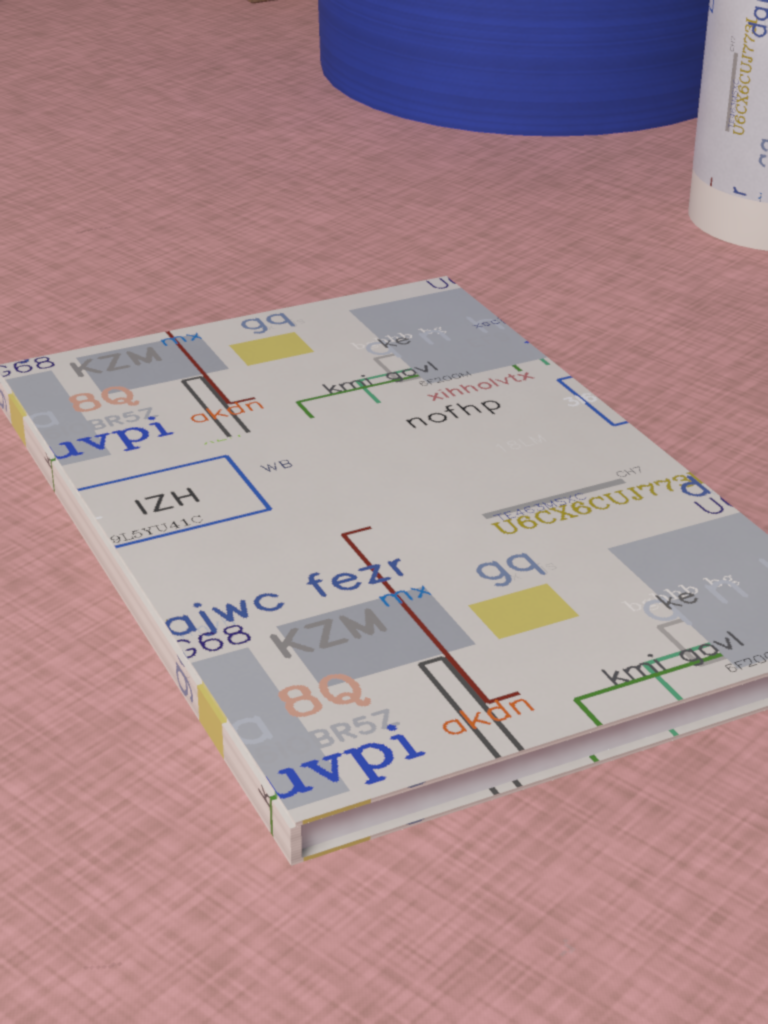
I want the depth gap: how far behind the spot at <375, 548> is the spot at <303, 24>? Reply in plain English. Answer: It's 35 cm deeper.
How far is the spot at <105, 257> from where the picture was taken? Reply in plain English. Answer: Around 52 cm.
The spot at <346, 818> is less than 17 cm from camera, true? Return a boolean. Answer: false
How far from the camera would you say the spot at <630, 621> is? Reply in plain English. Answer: 35 cm, roughly.
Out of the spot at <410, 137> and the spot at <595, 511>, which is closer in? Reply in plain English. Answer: The spot at <595, 511> is closer.
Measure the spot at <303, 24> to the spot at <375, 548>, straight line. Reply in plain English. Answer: Close to 41 cm.
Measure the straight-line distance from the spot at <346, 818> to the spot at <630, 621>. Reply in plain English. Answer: Estimated: 8 cm.
